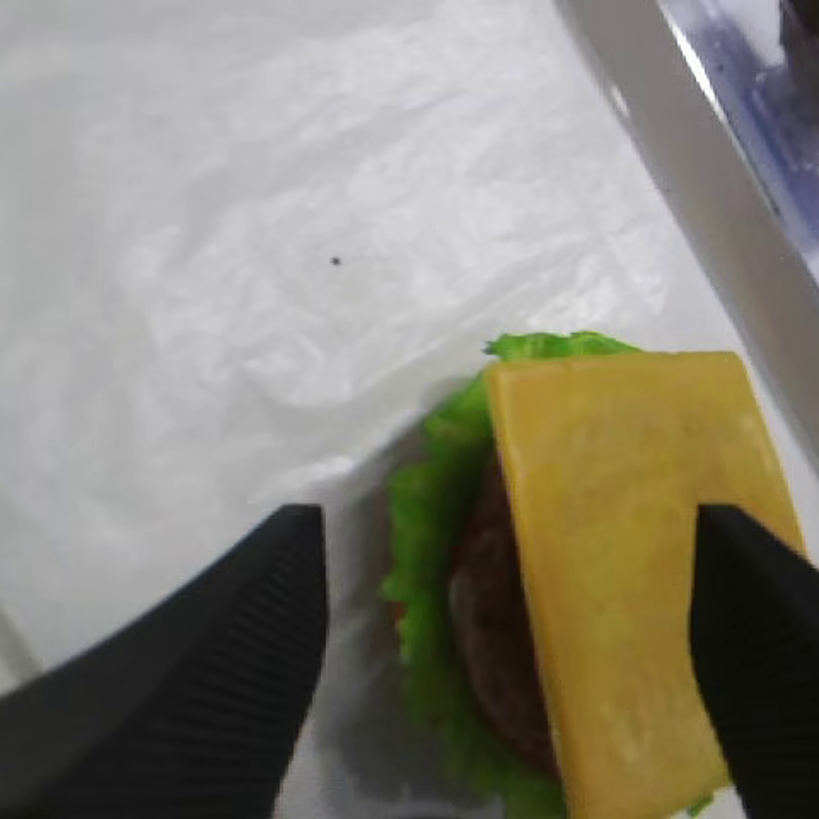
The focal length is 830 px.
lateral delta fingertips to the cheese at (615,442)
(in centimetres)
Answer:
2.2 cm to the right.
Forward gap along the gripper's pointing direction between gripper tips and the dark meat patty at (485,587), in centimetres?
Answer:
3.3 cm.
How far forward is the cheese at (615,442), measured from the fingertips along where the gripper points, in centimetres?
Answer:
5.6 cm.
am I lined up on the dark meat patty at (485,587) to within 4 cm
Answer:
Yes.
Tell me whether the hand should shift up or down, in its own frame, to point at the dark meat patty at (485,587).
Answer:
Down.
